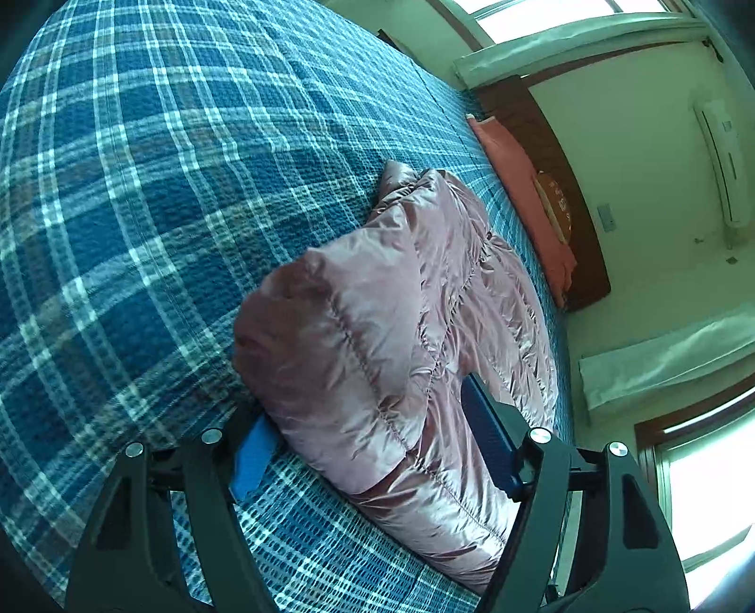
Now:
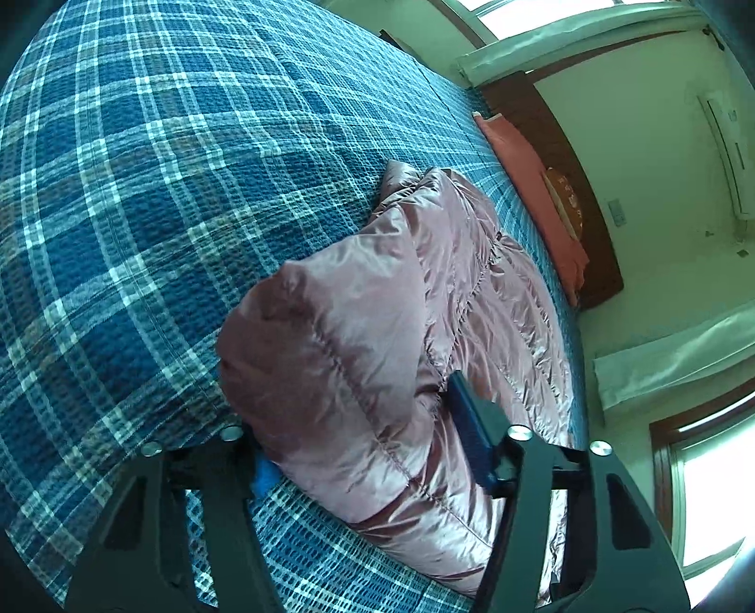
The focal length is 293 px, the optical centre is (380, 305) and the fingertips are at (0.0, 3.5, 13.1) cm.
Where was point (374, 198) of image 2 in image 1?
[373, 195]
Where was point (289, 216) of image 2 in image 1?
[298, 209]
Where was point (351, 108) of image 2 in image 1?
[352, 108]
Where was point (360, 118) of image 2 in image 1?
[361, 118]
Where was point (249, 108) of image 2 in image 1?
[260, 104]
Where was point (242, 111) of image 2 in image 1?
[254, 107]
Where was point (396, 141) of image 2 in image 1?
[394, 142]
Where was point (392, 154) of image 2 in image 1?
[390, 154]
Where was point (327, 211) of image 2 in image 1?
[331, 206]
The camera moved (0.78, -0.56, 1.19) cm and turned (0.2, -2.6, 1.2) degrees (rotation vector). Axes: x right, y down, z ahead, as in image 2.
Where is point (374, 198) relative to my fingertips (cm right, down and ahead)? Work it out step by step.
Match in image 1: (373, 195)
Lens distortion: small
With the camera's turn undone = (373, 195) rotated by (-0.2, 2.6, -1.2) degrees = (384, 196)
Parallax in x = 384 − 374 = 10 px
Pixels from centre = 384 − 380 = 4 px
Depth = (focal length × move right − pixels from centre × move ahead) / parallax = (293 × 0.78 − 4 × 1.19) / 10 = (228.54 − 4.76) / 10 = 223.78 / 10 = 22.4 cm
Right of the camera ≈ -0.5 cm
Down from the camera ≈ -8.6 cm
Offset = (right, down, depth) − fingertips = (-0.5, -8.6, 22.4) − (0.0, 3.5, 13.1) = (-0.5, -12.1, 9.3) cm
Is that point where the fingertips would close? no
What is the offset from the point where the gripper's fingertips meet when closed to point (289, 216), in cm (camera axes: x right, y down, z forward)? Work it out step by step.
Match in image 1: (298, 209)
Lens distortion: small
With the camera's turn undone = (298, 209) rotated by (-0.2, 2.6, -1.2) degrees = (310, 213)
Parallax in x = 310 − 289 = 21 px
Pixels from centre = 310 − 380 = -70 px
Depth = (focal length × move right − pixels from centre × move ahead) / parallax = (293 × 0.78 − (-70) × 1.19) / 21 = (228.54 − (-83.3)) / 21 = 311.84 / 21 = 14.8 cm
Right of the camera ≈ -4.9 cm
Down from the camera ≈ -4.8 cm
Offset = (right, down, depth) − fingertips = (-4.9, -4.8, 14.8) − (0.0, 3.5, 13.1) = (-4.9, -8.3, 1.7) cm
Is that point where the fingertips would close? no
